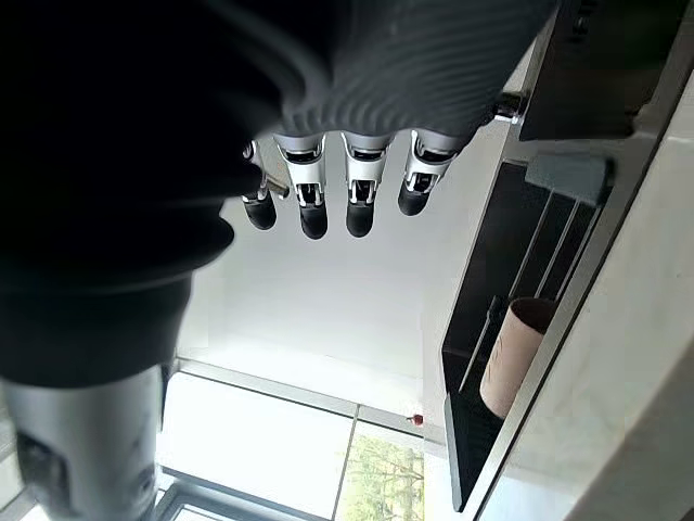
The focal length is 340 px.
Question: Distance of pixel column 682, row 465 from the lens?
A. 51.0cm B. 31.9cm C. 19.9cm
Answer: C

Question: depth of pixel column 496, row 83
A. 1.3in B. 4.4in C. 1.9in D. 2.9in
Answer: D

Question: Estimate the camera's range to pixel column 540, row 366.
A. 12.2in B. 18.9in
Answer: A

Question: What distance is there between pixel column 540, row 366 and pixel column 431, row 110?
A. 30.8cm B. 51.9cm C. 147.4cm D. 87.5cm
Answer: A

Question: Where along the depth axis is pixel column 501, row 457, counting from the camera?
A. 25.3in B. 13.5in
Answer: B

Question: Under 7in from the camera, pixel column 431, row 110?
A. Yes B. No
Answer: A

